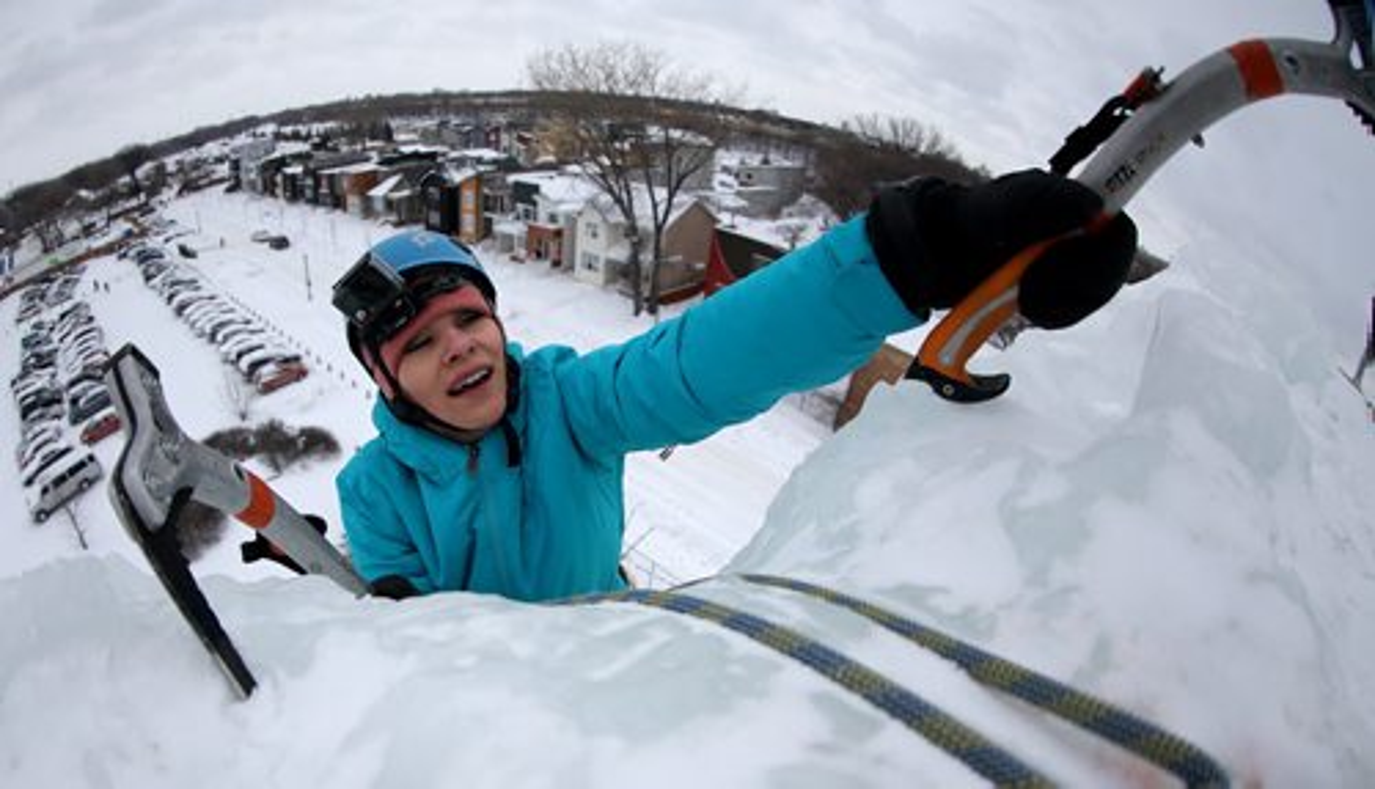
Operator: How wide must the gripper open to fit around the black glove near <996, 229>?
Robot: ~12.6 centimeters
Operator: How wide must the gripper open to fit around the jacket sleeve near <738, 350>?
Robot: ~13.9 centimeters
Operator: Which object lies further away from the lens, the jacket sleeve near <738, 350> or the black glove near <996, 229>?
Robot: the jacket sleeve
